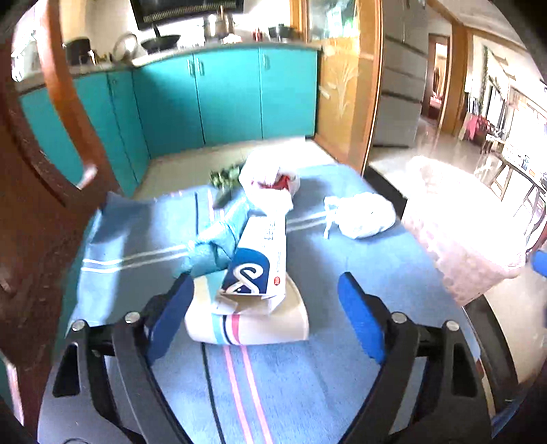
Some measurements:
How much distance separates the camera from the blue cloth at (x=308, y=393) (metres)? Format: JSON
{"estimate_m": 0.119}
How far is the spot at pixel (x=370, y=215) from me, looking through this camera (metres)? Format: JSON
{"estimate_m": 0.217}
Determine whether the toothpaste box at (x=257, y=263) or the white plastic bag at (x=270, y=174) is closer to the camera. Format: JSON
{"estimate": "toothpaste box"}
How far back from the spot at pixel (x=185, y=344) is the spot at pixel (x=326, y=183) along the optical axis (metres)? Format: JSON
{"estimate_m": 0.154}
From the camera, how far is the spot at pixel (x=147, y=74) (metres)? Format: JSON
{"estimate_m": 0.938}
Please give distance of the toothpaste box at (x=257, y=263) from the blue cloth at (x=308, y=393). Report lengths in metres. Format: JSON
{"estimate_m": 0.114}
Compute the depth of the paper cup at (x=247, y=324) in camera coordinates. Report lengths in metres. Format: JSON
{"estimate_m": 0.131}
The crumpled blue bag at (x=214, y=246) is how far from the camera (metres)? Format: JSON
{"estimate_m": 0.193}
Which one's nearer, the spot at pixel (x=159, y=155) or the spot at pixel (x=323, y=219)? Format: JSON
{"estimate": "spot at pixel (x=323, y=219)"}
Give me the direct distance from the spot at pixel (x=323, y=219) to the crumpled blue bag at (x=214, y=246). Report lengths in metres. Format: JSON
{"estimate_m": 0.140}
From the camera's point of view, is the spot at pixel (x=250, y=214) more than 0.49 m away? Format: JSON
{"estimate": false}
